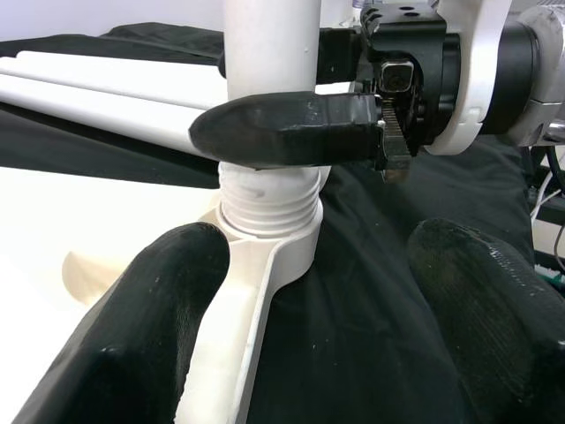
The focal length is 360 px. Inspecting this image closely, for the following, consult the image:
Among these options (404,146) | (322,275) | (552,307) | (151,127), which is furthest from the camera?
(151,127)

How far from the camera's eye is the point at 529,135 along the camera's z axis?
0.151m

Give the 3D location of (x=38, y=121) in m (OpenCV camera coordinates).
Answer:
(-0.215, -0.076, 0.310)

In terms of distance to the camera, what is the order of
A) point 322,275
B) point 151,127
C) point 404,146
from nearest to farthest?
1. point 404,146
2. point 322,275
3. point 151,127

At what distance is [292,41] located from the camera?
0.135 m

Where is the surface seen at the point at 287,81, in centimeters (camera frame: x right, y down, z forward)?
(0.0, -5.1, 14.3)

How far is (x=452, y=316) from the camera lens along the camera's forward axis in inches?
3.09

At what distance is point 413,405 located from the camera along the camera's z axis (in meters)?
0.137

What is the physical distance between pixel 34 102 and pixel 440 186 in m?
0.339

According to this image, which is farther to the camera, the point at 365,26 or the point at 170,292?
the point at 365,26

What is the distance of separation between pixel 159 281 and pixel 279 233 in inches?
4.27

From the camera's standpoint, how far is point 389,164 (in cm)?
12.1

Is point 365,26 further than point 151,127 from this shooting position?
No

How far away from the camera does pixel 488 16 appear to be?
0.125 metres

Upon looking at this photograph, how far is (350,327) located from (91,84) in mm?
315

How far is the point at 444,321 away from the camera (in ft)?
0.269

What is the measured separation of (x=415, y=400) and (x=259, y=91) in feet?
0.445

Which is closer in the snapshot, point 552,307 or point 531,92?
point 552,307

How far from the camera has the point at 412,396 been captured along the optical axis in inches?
5.52

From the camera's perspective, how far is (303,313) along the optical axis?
0.170 metres

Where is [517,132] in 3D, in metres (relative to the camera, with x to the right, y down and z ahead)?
(0.099, -0.033, 0.154)

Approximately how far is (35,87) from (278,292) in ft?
1.004

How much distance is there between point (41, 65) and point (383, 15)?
1.239ft
